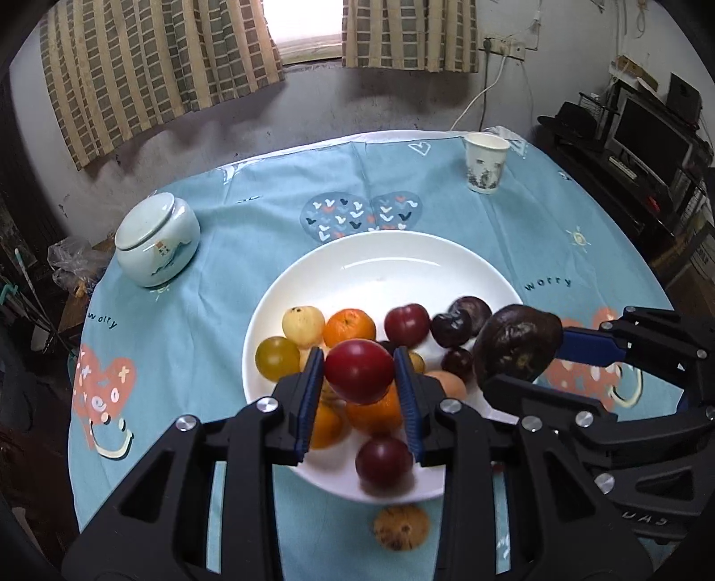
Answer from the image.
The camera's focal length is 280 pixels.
[request] How far from the camera would you say pixel column 444, row 146 is?
[reply] ~454 millimetres
[request] Quick one: depth of pixel column 381, row 86?
[reply] ~780 millimetres
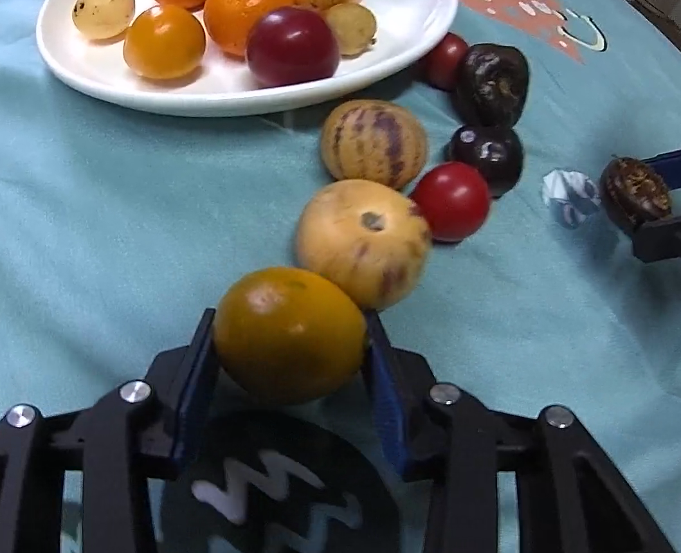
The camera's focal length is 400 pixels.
[request] How far from the camera would you say pixel column 284, row 519 is?
[reply] ~110 millimetres
[request] Quick one: depth of pixel column 16, row 415?
[reply] ~59 millimetres
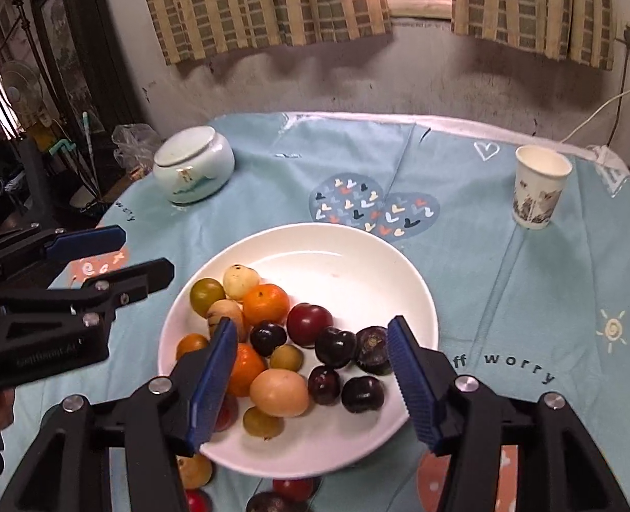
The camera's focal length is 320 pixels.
[request] How far from the camera would you say pixel column 111, row 241 is?
[reply] ~182 millimetres
[request] Quick one: depth of pixel column 355, row 93?
[reply] ~958 millimetres
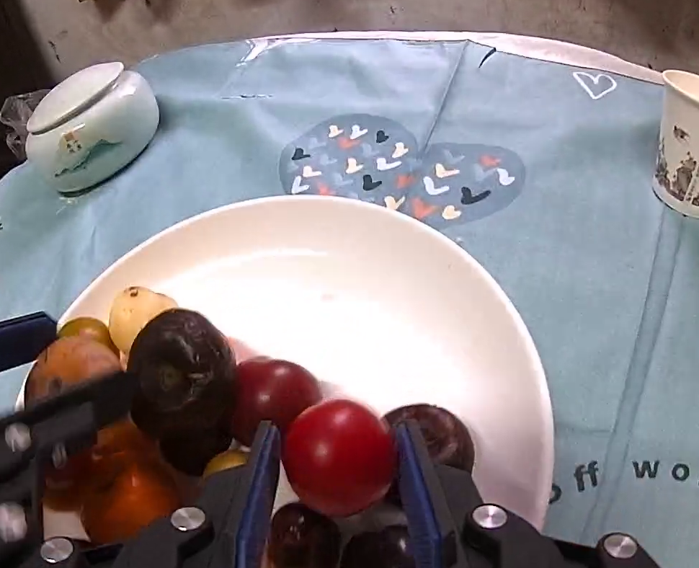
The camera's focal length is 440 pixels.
[request] How far from the camera would you say pixel column 299, row 374 is?
[reply] ~163 millimetres
[request] Quick one: depth of pixel column 359, row 157?
[reply] ~303 millimetres
